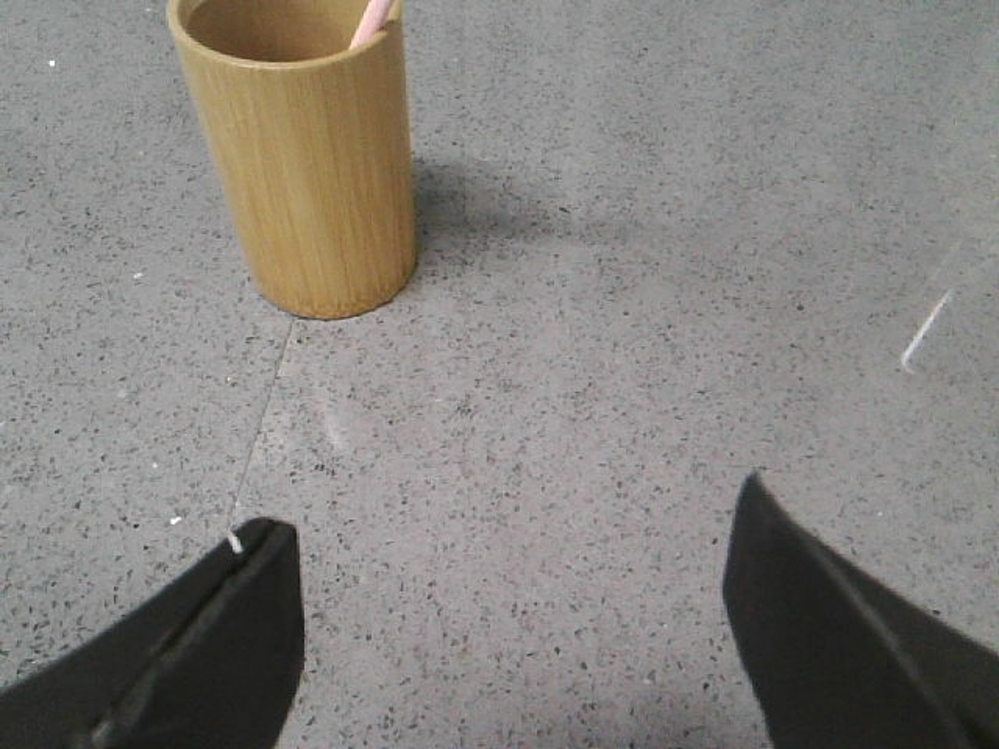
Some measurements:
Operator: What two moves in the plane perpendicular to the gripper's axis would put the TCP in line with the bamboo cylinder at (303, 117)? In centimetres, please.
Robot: left by 7.1 cm; up by 5.4 cm
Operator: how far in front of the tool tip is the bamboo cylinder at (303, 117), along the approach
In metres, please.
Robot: approx. 0.183 m
